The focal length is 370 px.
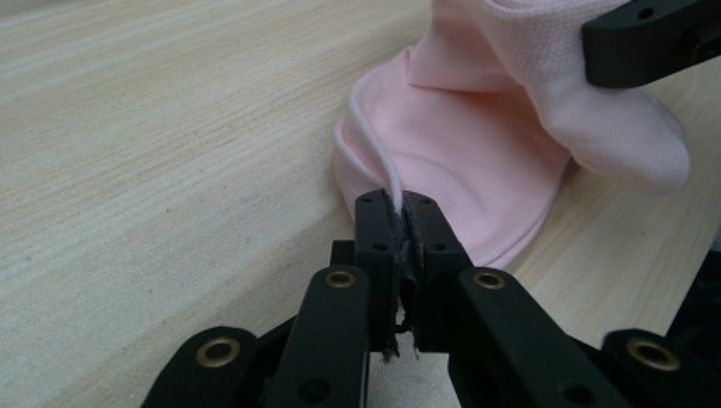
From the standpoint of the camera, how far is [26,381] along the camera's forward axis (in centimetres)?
8.4

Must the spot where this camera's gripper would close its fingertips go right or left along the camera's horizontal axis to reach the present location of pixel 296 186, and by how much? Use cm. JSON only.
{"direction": "left", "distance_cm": 3.1}

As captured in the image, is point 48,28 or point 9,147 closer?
point 9,147

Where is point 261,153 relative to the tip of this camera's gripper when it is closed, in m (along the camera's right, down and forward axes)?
(-0.043, -0.024, 0.011)

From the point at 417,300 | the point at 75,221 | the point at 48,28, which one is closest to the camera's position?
the point at 417,300

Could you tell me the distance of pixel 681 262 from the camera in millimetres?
148

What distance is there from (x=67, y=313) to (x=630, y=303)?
0.18 metres

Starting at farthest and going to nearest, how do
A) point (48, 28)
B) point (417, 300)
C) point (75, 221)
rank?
1. point (48, 28)
2. point (75, 221)
3. point (417, 300)

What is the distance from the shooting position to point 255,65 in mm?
141

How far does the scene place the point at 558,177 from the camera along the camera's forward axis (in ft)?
0.46

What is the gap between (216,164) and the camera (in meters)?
0.12

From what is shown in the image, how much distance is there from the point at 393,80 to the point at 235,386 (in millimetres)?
117

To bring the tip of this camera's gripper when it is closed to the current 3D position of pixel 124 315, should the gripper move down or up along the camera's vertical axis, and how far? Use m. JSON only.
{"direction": "down", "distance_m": 0.021}

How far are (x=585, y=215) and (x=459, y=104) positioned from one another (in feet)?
0.22

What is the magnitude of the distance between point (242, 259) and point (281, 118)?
0.176 ft

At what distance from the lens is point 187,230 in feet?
0.35

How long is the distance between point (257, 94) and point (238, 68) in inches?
0.53

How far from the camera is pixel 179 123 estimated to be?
12.2 centimetres

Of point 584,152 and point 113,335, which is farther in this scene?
point 584,152

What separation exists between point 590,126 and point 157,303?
5.16 inches

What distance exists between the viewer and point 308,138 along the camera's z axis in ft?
0.43

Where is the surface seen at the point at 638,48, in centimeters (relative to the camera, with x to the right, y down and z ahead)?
(6.5, -3.7, 8.6)

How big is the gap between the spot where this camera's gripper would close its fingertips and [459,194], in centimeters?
2.6

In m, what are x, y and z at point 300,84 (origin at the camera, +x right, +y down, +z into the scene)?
(-0.023, -0.046, 0.142)

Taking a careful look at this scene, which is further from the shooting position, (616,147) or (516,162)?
(516,162)

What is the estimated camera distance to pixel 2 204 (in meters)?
0.10

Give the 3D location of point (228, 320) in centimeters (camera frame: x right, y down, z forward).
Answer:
(-3.6, 3.1, 9.9)
